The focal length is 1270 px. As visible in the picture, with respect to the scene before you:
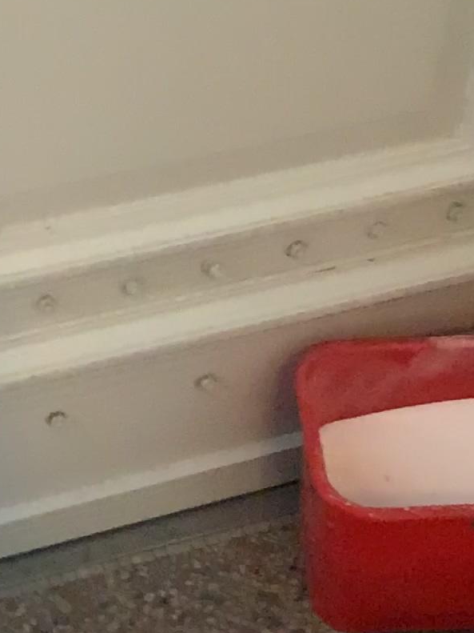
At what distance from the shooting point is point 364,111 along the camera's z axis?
124 cm

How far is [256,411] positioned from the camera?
1.49 m

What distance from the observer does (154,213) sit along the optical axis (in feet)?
4.00

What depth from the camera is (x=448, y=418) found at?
1446 millimetres

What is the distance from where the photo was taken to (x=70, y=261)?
121 centimetres

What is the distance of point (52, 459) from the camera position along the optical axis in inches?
55.7

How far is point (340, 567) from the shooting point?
4.42ft

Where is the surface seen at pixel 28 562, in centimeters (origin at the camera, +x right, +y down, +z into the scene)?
(-24, 29, 147)

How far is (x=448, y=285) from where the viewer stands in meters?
1.45

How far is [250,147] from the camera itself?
123cm
